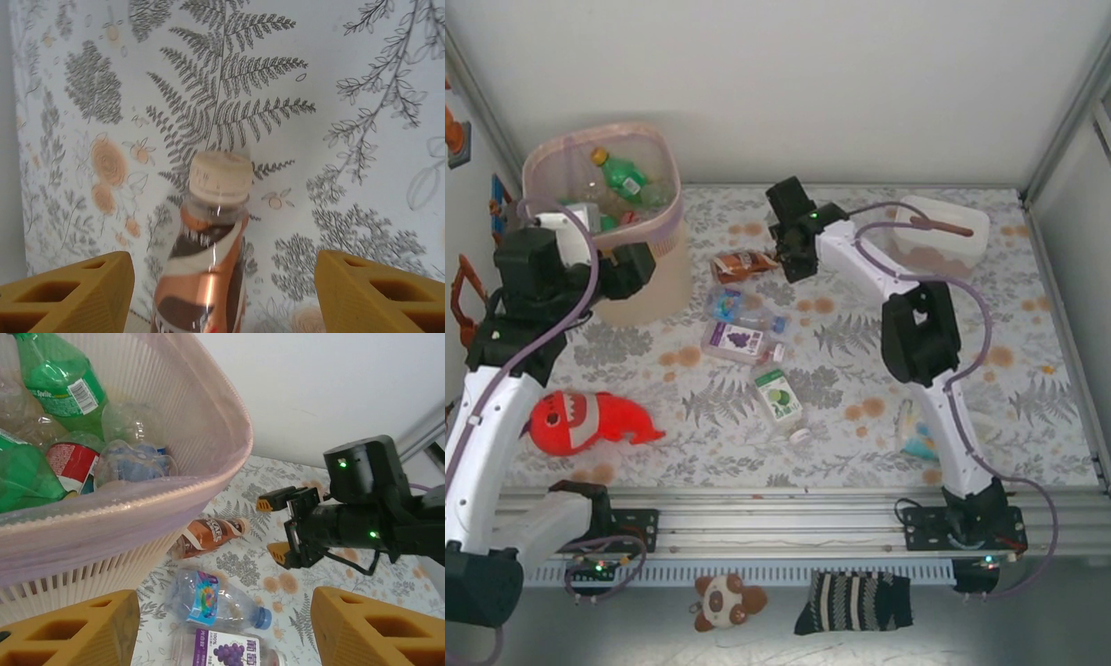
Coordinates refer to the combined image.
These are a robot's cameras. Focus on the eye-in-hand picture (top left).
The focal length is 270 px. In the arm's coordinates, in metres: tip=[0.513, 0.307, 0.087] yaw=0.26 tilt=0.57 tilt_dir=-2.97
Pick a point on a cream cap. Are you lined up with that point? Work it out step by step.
Cream cap: pixel (221, 177)
Spot straight below the gripper: (291, 187)
Offset right in the image ≈ -0.025 m
Offset up in the image ≈ 0.012 m
Image right, in the arm's axes = (cos(yaw), sin(yaw)) = (cos(0.26), sin(0.26)) = (0.966, 0.257)
Image up, in the arm's axes = (-sin(yaw), cos(yaw)) = (-0.257, 0.966)
Move = offset right · image right + offset up · image up = -0.025 · (0.966, 0.257) + 0.012 · (-0.257, 0.966) = (-0.027, 0.005) m
Goal = tip + move = (0.513, 0.307) + (-0.027, 0.005) = (0.486, 0.312) m
Length of the move = √((-0.027)² + 0.005²) = 0.027 m
Lined up (within 0.02 m)? 0.027 ≥ 0.02, so no
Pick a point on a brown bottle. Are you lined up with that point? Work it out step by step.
Brown bottle: pixel (209, 256)
Spot straight below the gripper: (291, 187)
Offset right in the image ≈ -0.025 m
Offset up in the image ≈ -0.028 m
Image right, in the arm's axes = (cos(yaw), sin(yaw)) = (cos(0.26), sin(0.26)) = (0.966, 0.257)
Image up, in the arm's axes = (-sin(yaw), cos(yaw)) = (-0.257, 0.966)
Move = offset right · image right + offset up · image up = -0.025 · (0.966, 0.257) + (-0.028) · (-0.257, 0.966) = (-0.017, -0.033) m
Goal = tip + move = (0.513, 0.307) + (-0.017, -0.033) = (0.496, 0.274) m
Length of the move = √((-0.017)² + (-0.033)²) = 0.037 m
Lined up (within 0.02 m)? 0.037 ≥ 0.02, so no
